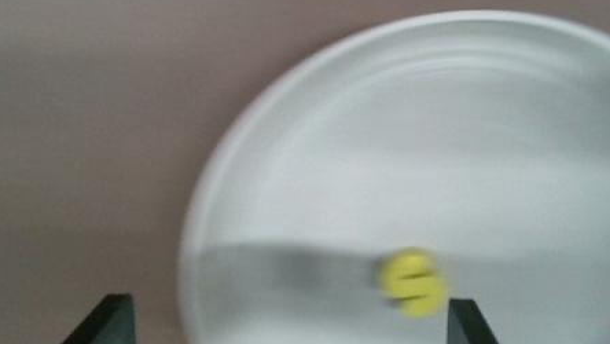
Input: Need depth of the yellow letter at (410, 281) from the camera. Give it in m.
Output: Close to 0.200 m.
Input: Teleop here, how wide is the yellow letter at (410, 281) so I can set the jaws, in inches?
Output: Around 0.8 in, I'd say.
